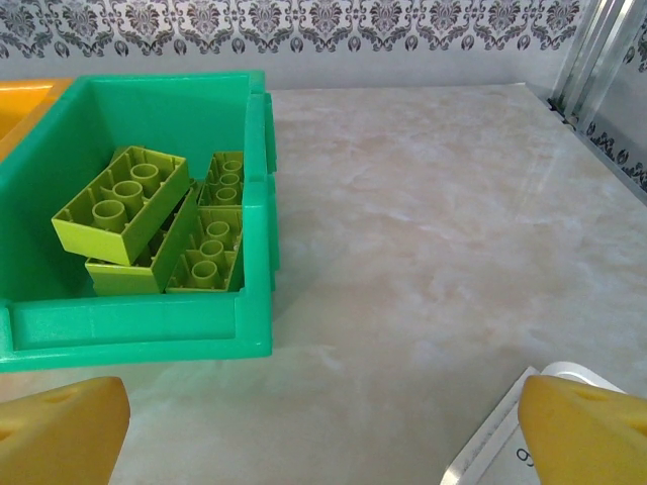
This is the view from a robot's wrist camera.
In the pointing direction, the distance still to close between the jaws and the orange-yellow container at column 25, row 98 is 19.9 centimeters.
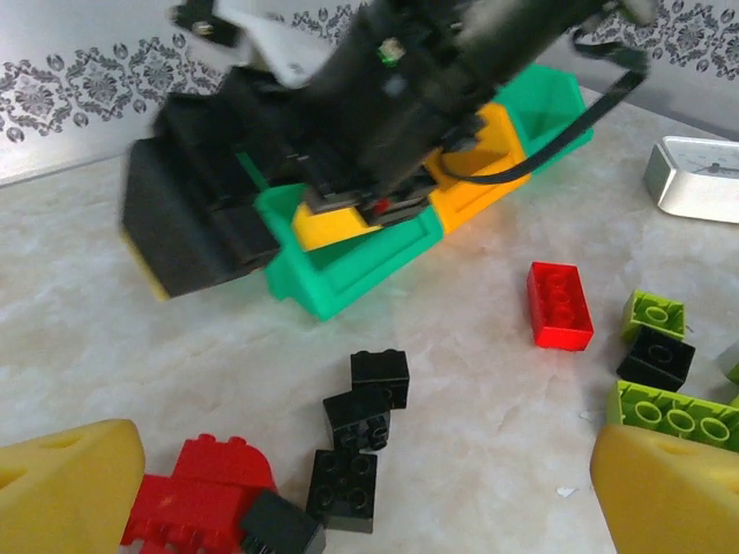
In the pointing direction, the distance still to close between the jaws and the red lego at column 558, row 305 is 19.6 centimeters.
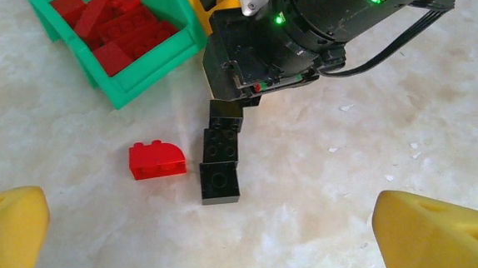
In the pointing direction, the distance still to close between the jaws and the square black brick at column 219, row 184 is 14.3 centimeters.
